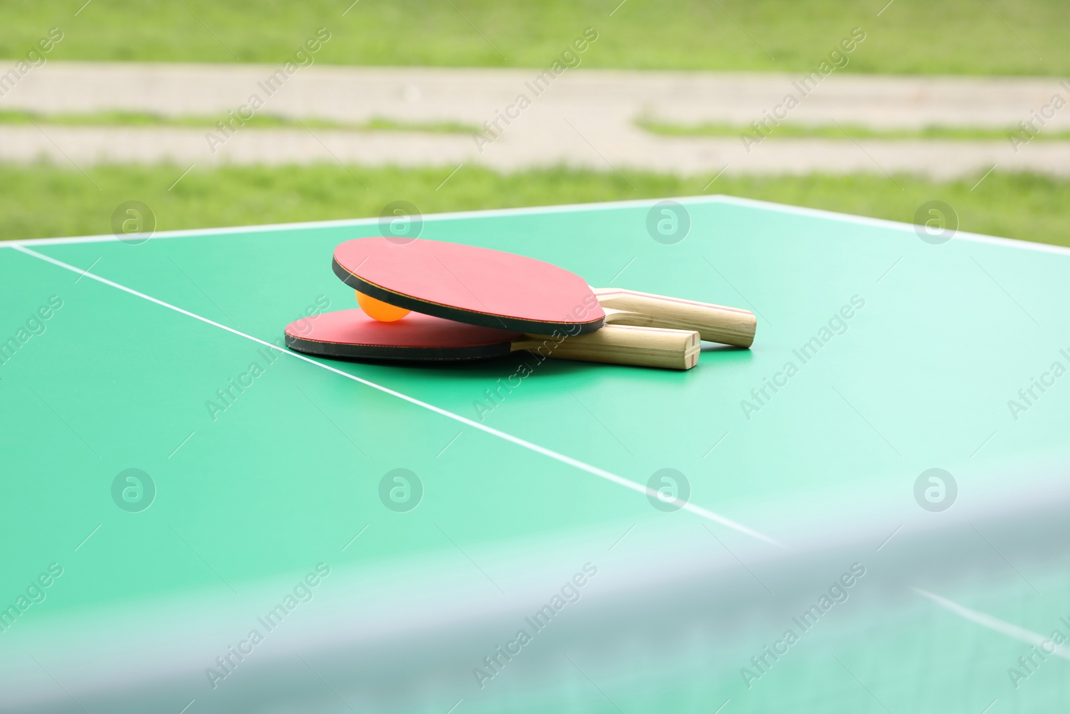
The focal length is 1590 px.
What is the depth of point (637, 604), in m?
0.657
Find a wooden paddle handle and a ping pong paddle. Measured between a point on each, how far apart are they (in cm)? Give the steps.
Wooden paddle handle: pixel (620, 346), depth: about 88.1 cm
Ping pong paddle: pixel (518, 292), depth: about 88.0 cm
Difference in the image plane: about 6.4 cm
Depth difference = 88.1 - 88.0 = 0.1 cm
Straight-line distance = sqrt(difference in the image plane^2 + depth difference^2) = sqrt(6.4^2 + 0.1^2) = 6.4 cm
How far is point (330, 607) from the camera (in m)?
0.637
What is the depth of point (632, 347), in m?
0.879
